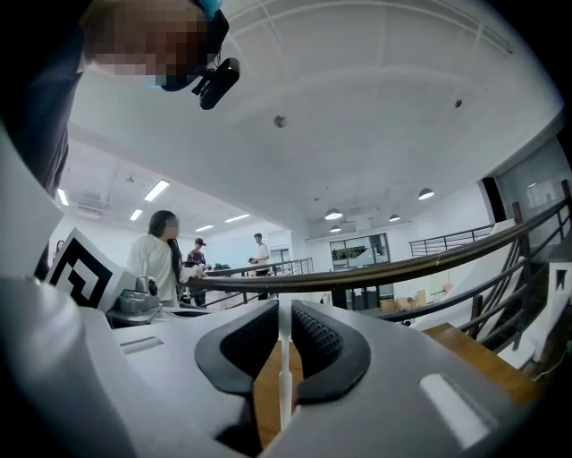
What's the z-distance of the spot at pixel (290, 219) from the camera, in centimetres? About 478.1 cm.
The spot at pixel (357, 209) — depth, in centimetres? About 597.3 cm.
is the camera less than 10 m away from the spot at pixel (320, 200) Yes.
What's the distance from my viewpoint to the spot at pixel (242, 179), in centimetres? About 249.5 cm.
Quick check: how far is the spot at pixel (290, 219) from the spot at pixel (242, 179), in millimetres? About 2559 mm.
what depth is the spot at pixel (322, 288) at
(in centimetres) About 51.7 cm.
